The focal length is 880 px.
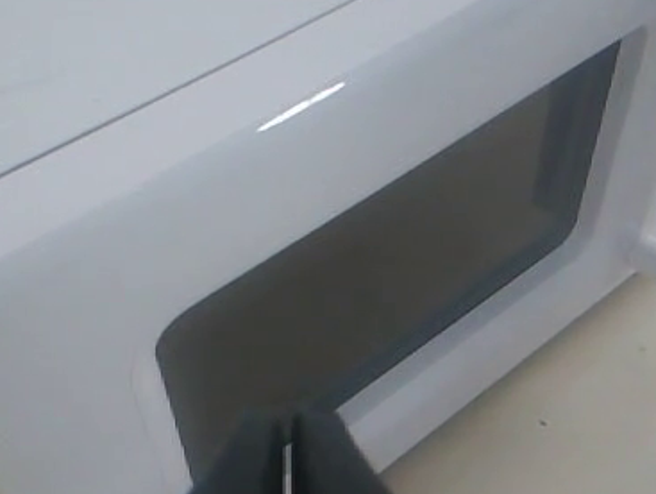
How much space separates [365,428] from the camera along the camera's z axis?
39.4 cm

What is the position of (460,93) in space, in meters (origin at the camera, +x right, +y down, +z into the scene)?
(0.044, -0.051, 0.298)

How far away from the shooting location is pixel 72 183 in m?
0.23

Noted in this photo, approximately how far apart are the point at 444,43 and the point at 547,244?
0.19 metres

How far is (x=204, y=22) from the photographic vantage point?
0.27 meters

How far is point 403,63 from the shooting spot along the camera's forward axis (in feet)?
0.88

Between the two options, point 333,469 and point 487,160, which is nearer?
point 333,469

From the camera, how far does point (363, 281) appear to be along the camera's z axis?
13.30 inches

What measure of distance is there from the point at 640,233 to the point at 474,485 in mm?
158

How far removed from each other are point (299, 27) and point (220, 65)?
0.03 metres

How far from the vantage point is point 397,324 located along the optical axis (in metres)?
0.38

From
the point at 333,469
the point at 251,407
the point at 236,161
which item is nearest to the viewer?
the point at 333,469

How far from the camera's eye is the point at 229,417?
317 mm

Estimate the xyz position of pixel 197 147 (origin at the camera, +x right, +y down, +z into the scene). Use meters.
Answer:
(-0.035, -0.027, 0.236)

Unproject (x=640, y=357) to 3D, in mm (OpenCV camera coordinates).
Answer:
(175, 62, 501)

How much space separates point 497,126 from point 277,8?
10.4 centimetres

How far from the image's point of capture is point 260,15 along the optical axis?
0.903ft

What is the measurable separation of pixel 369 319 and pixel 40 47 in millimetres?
165

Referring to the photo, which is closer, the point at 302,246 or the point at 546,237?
the point at 302,246

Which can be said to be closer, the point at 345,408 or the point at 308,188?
the point at 308,188

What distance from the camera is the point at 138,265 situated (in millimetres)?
236

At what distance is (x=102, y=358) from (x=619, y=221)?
30.2 cm

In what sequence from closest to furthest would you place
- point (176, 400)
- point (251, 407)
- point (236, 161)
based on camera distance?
point (236, 161) → point (176, 400) → point (251, 407)
